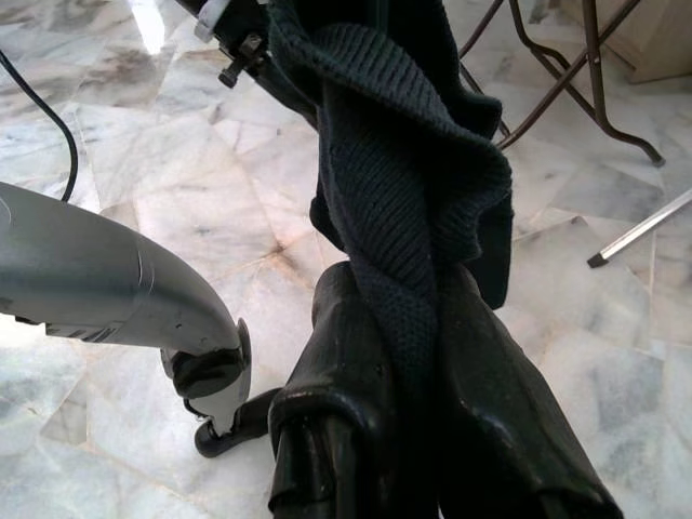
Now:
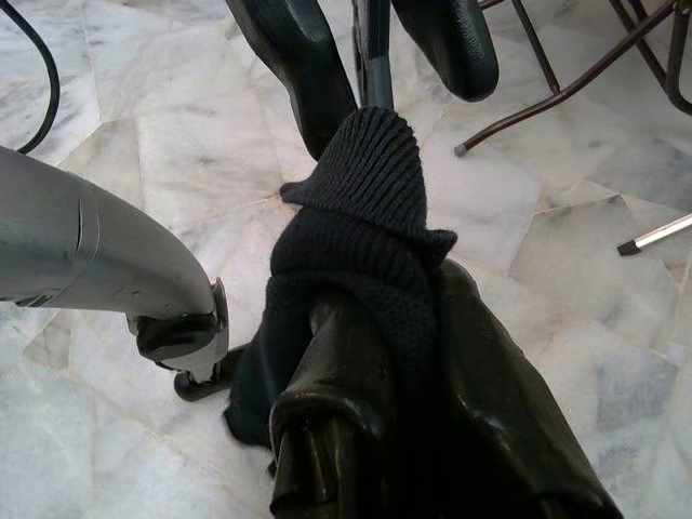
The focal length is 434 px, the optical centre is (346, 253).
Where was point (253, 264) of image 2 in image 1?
[257, 319]
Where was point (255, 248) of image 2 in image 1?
[257, 303]
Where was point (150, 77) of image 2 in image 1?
[144, 164]
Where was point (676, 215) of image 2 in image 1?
[632, 226]
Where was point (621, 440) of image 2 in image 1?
[626, 436]
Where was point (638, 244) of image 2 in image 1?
[604, 256]
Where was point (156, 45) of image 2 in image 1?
[146, 137]
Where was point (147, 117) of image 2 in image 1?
[144, 199]
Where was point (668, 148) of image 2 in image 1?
[613, 172]
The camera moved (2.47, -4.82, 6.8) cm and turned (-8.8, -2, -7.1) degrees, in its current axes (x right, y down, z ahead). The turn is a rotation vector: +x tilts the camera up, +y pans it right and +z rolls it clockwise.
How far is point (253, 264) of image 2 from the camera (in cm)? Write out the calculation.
Same point in image 1: (257, 319)
Lens distortion: small
Corrected for the turn = (257, 319) rotated by (8.8, 2, 7.1) degrees = (270, 241)
Disparity in y = 241 - 264 = -23 px
Pixels from centre = 241 - 253 = -12 px
Depth = (focal length * move down - pixels from centre * move ahead) / disparity = (434 * (-4.82) - (-12) * 6.8) / (-23) = (-2091.88 - (-81.6)) / (-23) = -2010.28 / (-23) = 87.4 cm
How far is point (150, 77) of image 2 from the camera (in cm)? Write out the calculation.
Same point in image 1: (144, 164)
Lens distortion: small
Corrected for the turn = (144, 164) rotated by (8.8, 2, 7.1) degrees = (170, 69)
Disparity in x = 170 - 150 = 20 px
Pixels from centre = 170 - 346 = -176 px
Depth = (focal length * move right - pixels from centre * move ahead) / disparity = (434 * 2.47 - (-176) * 6.8) / 20 = (1071.98 - (-1196.8)) / 20 = 2268.78 / 20 = 113.4 cm
